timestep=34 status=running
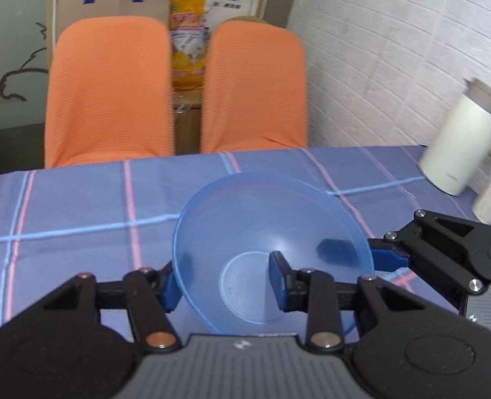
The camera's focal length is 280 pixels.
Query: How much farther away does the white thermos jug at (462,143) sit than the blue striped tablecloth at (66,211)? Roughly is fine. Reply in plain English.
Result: Depth difference is 16 centimeters.
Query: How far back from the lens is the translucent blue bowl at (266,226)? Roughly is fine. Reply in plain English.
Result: Roughly 15 centimeters from the viewpoint.
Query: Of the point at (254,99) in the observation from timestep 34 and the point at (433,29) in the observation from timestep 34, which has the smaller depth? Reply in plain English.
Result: The point at (433,29) in the observation from timestep 34, it seems.
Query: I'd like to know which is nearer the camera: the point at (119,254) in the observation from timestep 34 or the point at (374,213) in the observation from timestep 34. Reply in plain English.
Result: The point at (119,254) in the observation from timestep 34, I think.
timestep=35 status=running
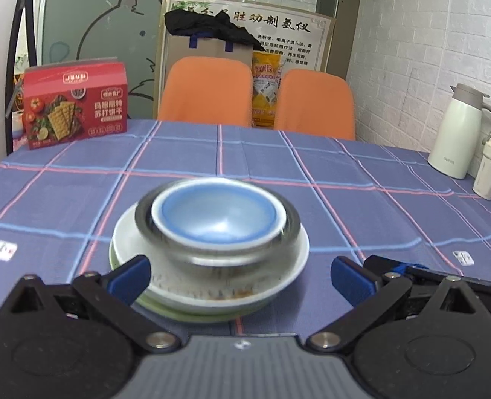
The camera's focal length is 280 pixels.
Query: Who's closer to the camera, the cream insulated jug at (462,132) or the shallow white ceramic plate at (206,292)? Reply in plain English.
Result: The shallow white ceramic plate sits closer.
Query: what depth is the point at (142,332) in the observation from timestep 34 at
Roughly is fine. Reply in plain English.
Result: Maybe 6 centimeters.
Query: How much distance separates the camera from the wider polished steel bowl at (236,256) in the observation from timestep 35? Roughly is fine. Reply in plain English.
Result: It's 19 centimeters away.
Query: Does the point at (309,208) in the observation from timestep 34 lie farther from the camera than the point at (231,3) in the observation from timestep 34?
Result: no
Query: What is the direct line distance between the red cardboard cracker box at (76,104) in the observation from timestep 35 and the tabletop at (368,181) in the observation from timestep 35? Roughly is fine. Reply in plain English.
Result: Just about 59 centimeters.
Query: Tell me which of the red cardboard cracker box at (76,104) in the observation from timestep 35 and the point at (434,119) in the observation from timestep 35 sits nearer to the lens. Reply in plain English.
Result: It's the red cardboard cracker box at (76,104) in the observation from timestep 35.
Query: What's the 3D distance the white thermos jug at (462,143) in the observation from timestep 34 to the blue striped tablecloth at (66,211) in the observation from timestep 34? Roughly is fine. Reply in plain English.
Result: It comes to 69 centimeters.
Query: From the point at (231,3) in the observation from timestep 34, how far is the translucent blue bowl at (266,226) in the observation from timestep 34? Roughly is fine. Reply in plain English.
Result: About 123 centimeters apart.
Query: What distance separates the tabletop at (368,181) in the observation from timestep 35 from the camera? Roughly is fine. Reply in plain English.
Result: It's 50 centimeters away.
